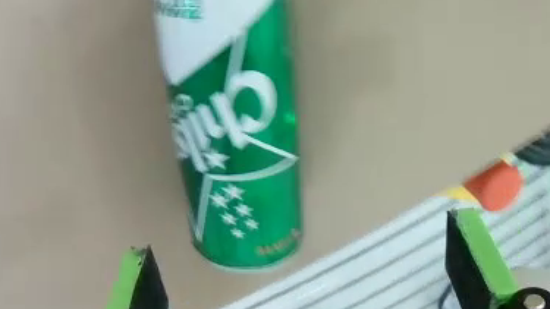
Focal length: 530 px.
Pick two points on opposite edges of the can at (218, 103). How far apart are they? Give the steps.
True span ≈ 4.8 cm
Endpoints: (170, 107), (294, 99)
Apparent span = √((294 - 170)² + (107 - 99)²) = 124 px
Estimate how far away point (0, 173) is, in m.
0.22
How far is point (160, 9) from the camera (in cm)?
18.4
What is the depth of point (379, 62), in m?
0.26
